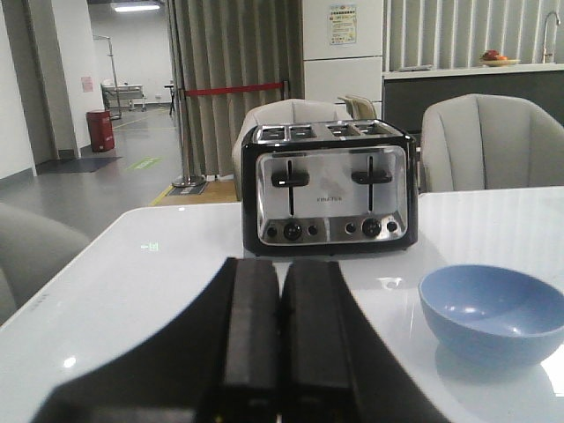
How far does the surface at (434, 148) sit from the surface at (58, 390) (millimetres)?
~1345 millimetres
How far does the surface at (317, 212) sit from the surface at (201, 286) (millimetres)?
~194 millimetres
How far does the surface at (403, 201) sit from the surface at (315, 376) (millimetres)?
~575 millimetres
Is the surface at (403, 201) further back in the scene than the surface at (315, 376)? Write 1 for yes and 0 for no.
1
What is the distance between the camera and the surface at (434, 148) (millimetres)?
~1306 millimetres
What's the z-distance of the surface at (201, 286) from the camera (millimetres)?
~582 millimetres
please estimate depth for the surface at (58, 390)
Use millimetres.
~64 millimetres
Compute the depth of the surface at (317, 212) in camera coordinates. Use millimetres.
~631 millimetres
